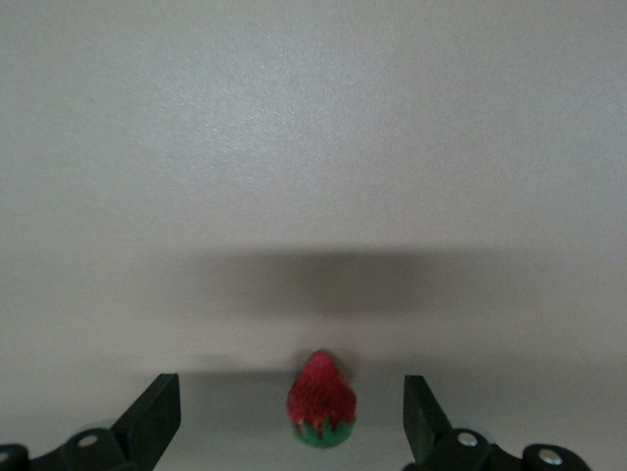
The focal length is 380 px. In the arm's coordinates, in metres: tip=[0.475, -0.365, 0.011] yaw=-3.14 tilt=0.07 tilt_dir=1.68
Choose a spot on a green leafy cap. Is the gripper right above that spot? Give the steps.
Green leafy cap: pixel (325, 435)
Where the gripper would land: (293, 377)
Error right in the picture ≈ 0.014 m
Error up in the picture ≈ -0.019 m
Picture right, in the arm's axes = (cos(yaw), sin(yaw)) = (cos(-3.14), sin(-3.14)) = (-1.000, -0.002)
Picture up, in the arm's axes = (-sin(yaw), cos(yaw)) = (0.002, -1.000)
Move = error right × picture right + error up × picture up = 0.014 × (-1.000, -0.002) + (-0.019) × (0.002, -1.000) = (-0.014, 0.019) m
Goal = tip + move = (0.475, -0.365) + (-0.014, 0.019) = (0.461, -0.346) m
Distance to move = √((-0.014)² + 0.019²) = 0.024 m
Lined up (within 0.02 m)? 0.024 ≥ 0.02, so no
